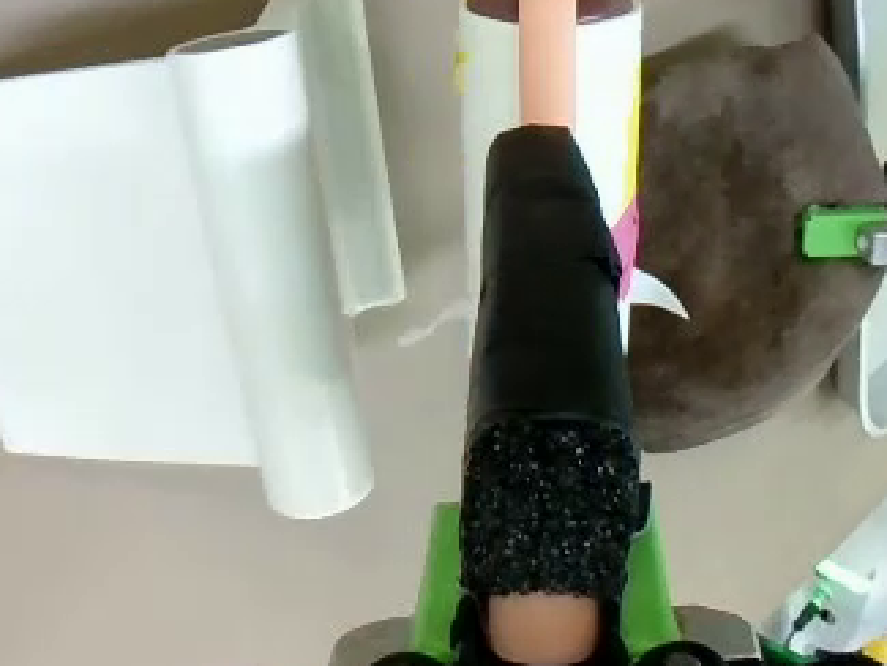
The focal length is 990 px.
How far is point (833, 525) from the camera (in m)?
0.627
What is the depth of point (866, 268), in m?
0.424
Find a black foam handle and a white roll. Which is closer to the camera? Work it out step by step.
Black foam handle: pixel (547, 350), depth ≈ 11.8 cm
White roll: pixel (236, 83), depth ≈ 18.4 cm
Depths: 11.8 < 18.4
Closer to the camera: black foam handle
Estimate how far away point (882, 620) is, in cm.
84.6
